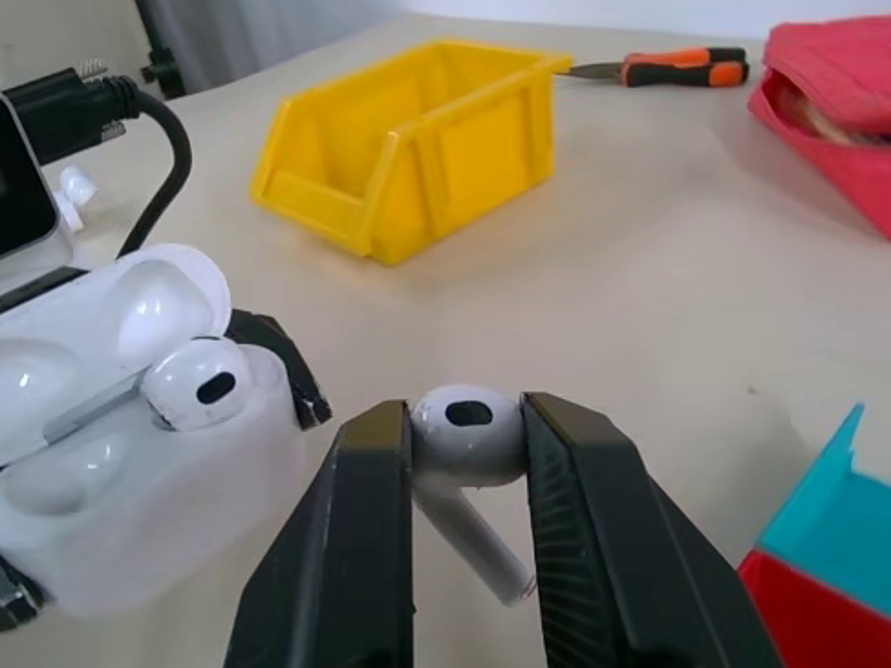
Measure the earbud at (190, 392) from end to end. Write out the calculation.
True span ≈ 1.7 cm
Opposite edges: (159, 415), (244, 355)
Apparent span = √((244 − 159)² + (415 − 355)²) = 104 px
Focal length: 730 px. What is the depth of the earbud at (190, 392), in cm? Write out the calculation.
Depth = focal length × true span ÷ apparent span = 730 × 1.7 ÷ 104 = 11.9 cm
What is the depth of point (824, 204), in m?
0.403
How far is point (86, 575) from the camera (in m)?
0.113
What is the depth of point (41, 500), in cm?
11.3
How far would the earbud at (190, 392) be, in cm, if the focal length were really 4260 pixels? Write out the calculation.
Depth = focal length × true span ÷ apparent span = 4260 × 1.7 ÷ 104 = 69.6 cm
